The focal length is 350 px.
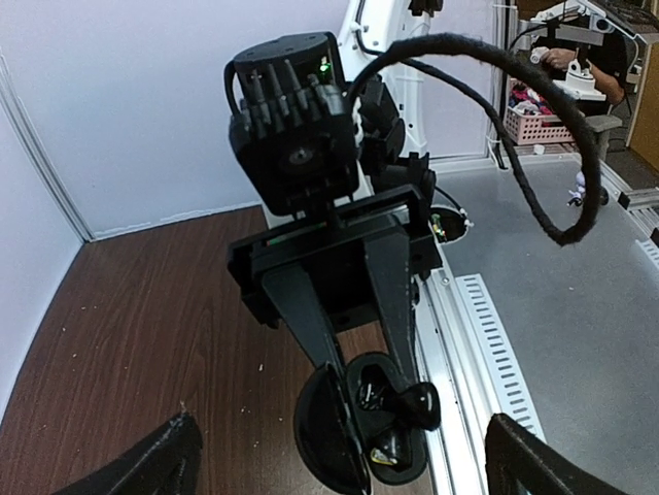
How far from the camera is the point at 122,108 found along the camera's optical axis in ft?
1.846

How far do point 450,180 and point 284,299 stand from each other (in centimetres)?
58.5

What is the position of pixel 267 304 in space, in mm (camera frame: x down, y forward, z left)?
(24, 175, 37)

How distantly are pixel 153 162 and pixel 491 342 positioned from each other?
0.713 metres

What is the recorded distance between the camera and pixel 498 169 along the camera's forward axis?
65.7 centimetres

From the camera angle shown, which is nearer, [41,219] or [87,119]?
[87,119]

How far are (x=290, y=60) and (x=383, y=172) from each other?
0.456 feet

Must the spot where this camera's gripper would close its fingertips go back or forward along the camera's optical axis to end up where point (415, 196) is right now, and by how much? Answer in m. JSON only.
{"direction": "forward", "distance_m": 0.068}

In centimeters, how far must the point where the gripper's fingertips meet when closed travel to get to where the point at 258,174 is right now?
8.2

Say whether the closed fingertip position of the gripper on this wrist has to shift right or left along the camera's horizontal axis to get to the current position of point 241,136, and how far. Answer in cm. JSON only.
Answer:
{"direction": "left", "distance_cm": 2.7}

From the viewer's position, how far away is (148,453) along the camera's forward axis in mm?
67

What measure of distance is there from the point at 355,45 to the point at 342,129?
239 millimetres

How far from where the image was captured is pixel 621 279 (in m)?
0.411

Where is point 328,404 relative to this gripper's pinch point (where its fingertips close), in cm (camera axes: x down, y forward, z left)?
(-0.9, 0.6, 0.4)

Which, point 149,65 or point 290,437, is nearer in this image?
point 290,437

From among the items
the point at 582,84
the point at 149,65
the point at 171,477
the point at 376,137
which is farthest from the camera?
the point at 582,84

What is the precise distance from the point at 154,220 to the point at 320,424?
2.623 ft

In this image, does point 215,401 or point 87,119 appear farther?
point 87,119

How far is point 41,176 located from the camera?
59.7cm

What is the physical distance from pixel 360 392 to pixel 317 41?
0.172 metres

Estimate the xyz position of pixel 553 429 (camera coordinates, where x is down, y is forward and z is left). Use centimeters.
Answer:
(18.7, 29.8, -23.5)

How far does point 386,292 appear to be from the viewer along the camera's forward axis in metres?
0.134

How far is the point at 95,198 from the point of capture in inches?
27.14

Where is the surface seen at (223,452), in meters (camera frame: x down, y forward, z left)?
(0.221, 0.340, 0.131)

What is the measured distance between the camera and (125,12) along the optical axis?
1.432ft

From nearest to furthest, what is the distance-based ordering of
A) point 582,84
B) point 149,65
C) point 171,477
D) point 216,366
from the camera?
point 171,477 < point 216,366 < point 149,65 < point 582,84

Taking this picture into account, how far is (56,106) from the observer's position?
523 millimetres
